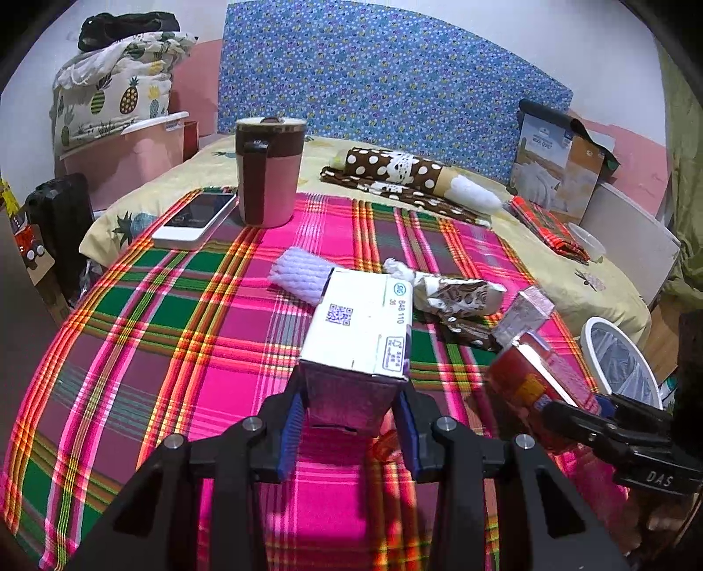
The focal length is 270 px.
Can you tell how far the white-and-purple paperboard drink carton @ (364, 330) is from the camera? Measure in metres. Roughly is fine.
I'd say 0.09m.

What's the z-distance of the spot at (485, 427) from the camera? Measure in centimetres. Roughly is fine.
17cm, roughly.

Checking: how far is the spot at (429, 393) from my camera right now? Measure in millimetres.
Maybe 188mm.

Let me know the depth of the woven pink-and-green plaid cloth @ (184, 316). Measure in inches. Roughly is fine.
8in from the camera.

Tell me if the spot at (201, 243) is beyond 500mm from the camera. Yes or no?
no

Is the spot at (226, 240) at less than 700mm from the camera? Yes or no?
yes

